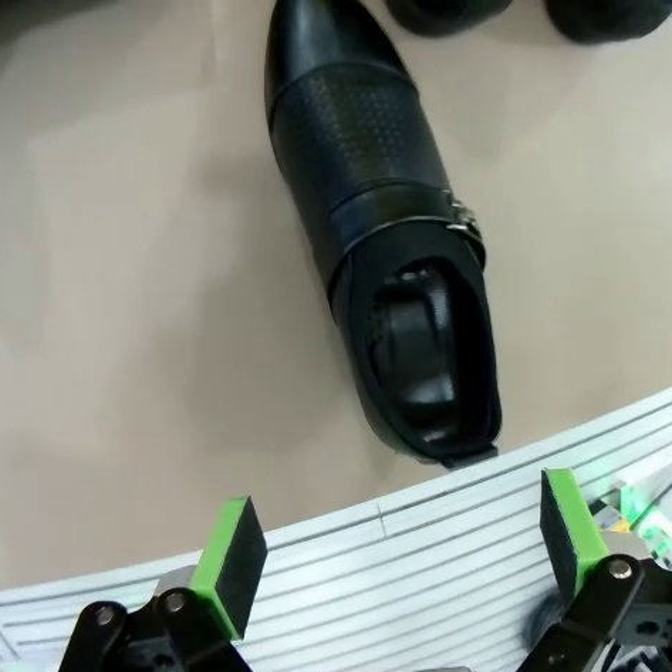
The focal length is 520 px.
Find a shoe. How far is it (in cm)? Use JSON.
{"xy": [397, 245], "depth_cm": 20.6}
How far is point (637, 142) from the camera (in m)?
0.339
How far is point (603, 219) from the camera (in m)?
0.343
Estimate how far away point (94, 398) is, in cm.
27.0
